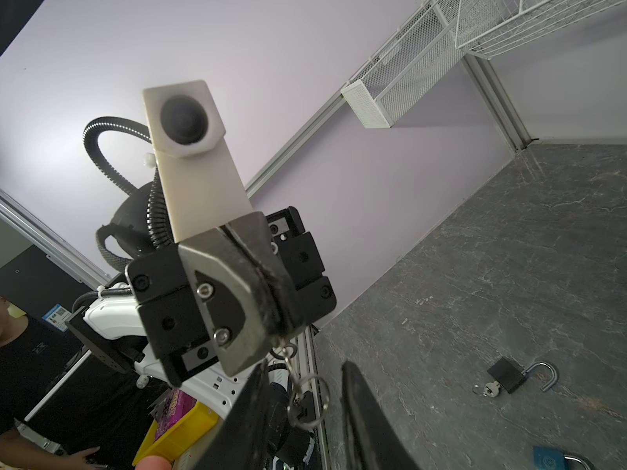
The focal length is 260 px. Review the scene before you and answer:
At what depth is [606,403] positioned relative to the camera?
0.286 metres

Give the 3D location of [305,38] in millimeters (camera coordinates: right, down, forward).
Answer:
(-19, -413, 579)

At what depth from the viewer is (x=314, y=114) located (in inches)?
23.72

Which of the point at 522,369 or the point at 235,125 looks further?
the point at 235,125

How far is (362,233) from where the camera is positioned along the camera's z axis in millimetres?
719

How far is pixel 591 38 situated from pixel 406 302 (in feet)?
1.708

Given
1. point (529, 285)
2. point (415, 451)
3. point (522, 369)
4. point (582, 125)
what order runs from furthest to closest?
point (582, 125) → point (529, 285) → point (415, 451) → point (522, 369)

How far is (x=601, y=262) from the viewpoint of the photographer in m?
0.372

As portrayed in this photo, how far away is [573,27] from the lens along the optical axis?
44.1 cm

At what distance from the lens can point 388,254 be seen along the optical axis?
74.1cm

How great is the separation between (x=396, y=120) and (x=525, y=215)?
29.7cm

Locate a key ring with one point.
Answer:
(309, 402)

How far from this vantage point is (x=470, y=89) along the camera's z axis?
646 mm

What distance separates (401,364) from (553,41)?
61.0 centimetres

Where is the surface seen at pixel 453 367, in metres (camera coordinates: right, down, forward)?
(0.212, 0.188, 0.416)

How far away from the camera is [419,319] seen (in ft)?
1.708

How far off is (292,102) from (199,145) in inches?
21.17

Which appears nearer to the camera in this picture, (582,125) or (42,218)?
(582,125)
